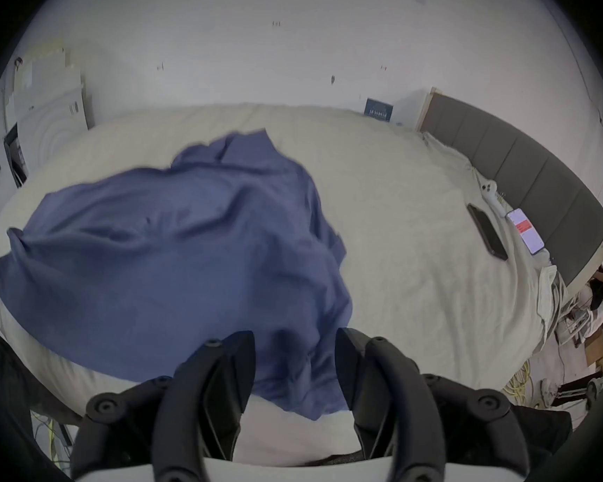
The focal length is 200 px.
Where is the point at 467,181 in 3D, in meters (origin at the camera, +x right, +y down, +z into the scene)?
(0.557, -0.203, 0.499)

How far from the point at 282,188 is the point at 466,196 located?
0.509 m

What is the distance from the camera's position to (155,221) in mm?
198

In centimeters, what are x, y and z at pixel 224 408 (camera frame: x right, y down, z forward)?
(-3.6, 7.9, 6.8)

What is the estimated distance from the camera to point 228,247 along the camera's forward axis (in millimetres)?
230

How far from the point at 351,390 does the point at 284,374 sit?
80 millimetres

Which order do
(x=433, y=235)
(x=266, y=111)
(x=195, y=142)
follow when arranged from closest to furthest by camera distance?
(x=433, y=235)
(x=195, y=142)
(x=266, y=111)

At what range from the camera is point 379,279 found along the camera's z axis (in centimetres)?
20.7

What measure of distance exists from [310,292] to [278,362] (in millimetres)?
77

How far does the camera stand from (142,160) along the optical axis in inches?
12.16

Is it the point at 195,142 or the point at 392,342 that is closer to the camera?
the point at 392,342

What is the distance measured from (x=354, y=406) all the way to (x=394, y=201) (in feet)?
1.049

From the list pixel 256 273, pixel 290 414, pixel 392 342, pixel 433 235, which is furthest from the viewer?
pixel 433 235

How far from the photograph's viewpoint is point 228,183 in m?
0.255

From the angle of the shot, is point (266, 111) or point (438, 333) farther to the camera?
point (266, 111)

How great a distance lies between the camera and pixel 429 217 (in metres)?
0.314

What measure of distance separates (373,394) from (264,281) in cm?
15.9

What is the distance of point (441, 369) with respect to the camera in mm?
140

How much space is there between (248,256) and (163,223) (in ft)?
0.374

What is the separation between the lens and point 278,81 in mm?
828

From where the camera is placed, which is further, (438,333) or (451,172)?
(451,172)

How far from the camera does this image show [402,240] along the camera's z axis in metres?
0.260

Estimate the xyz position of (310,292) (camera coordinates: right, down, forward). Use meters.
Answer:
(0.009, 0.052, 0.197)
